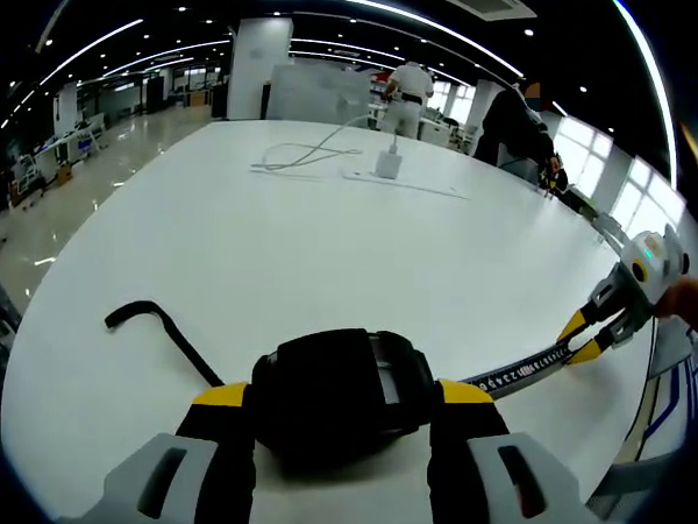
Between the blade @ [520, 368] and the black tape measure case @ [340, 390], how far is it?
0.198 m

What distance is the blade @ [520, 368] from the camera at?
0.172 m

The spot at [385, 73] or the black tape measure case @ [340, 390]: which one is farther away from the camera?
The spot at [385, 73]

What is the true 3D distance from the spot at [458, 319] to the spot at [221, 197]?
0.342 m

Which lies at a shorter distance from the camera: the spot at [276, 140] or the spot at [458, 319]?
The spot at [458, 319]

